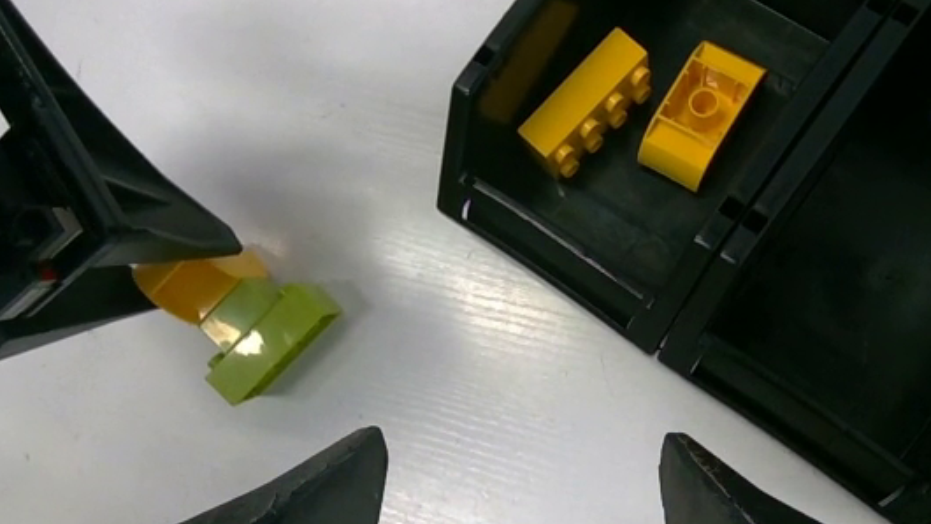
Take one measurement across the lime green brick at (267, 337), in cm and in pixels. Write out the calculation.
True span ≈ 2.3 cm
Opposite edges: (255, 325), (291, 361)
Apparent span = √((291 − 255)² + (361 − 325)²) = 51 px
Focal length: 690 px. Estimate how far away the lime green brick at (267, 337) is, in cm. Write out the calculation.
Depth = focal length × true span / apparent span = 690 × 2.3 / 51 = 31.1 cm
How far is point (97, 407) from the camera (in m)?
0.37
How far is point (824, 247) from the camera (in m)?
0.31
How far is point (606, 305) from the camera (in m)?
0.29
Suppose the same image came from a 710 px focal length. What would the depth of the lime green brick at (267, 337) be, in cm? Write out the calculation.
Depth = focal length × true span / apparent span = 710 × 2.3 / 51 = 32.0 cm
